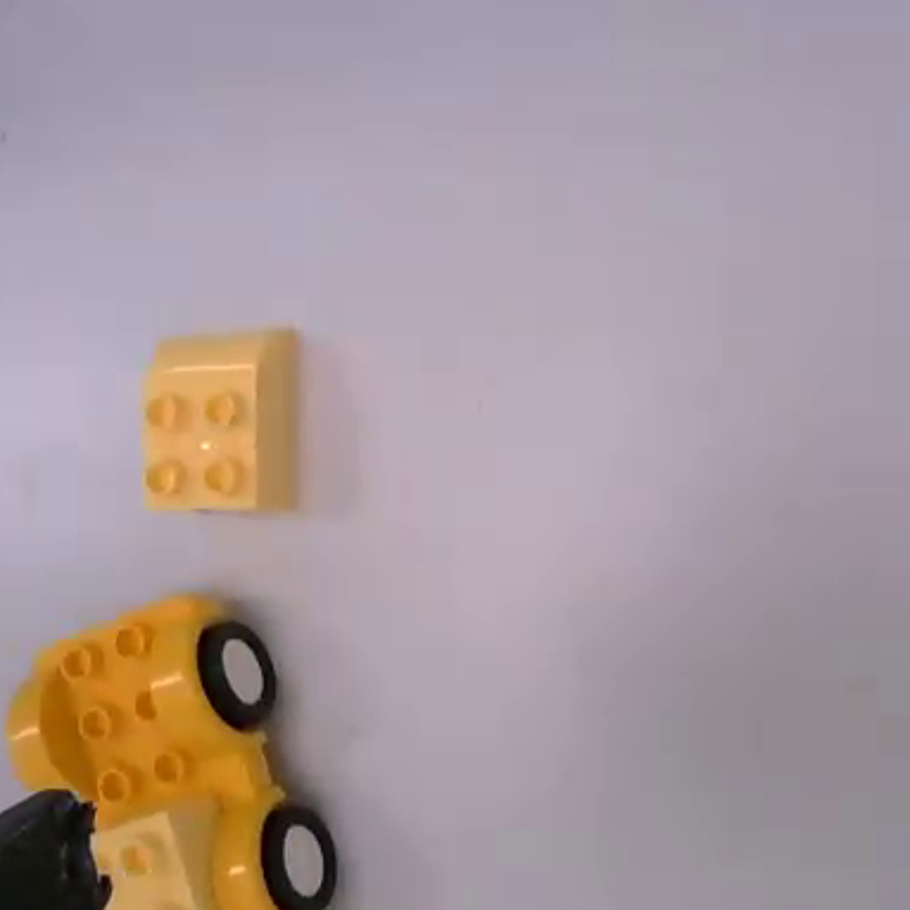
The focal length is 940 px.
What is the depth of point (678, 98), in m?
0.223
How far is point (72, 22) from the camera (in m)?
0.264
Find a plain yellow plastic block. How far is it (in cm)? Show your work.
Pixel: (219, 393)
Opposite edges: (220, 336), (220, 509)
Span in pixels = 509 − 336 = 173 px
True span ≈ 4.5 cm
Depth = focal length × true span ÷ span in pixels = 940 × 4.5 ÷ 173 = 24.5 cm
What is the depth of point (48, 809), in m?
0.088
